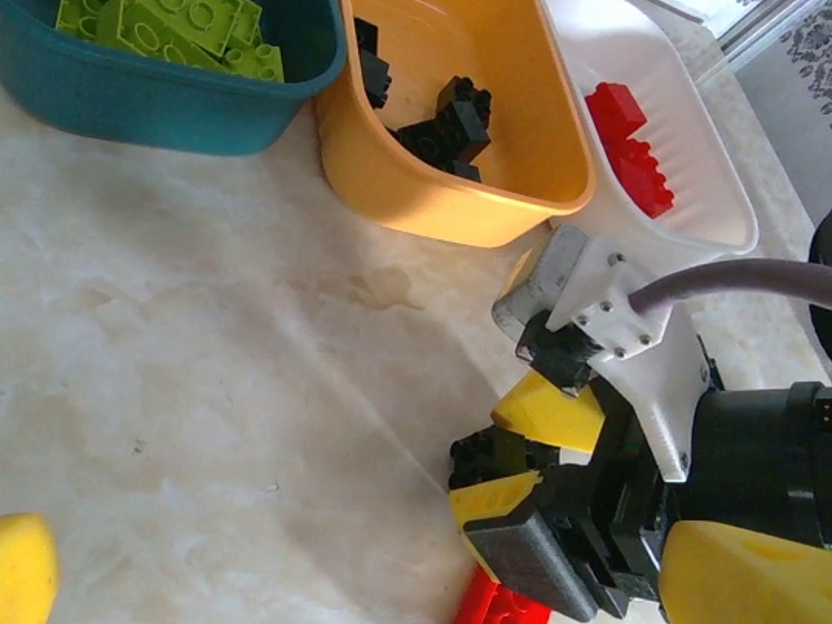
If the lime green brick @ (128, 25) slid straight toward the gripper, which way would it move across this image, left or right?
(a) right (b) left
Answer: (a)
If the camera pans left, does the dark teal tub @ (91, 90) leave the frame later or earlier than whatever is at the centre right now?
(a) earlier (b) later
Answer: (b)
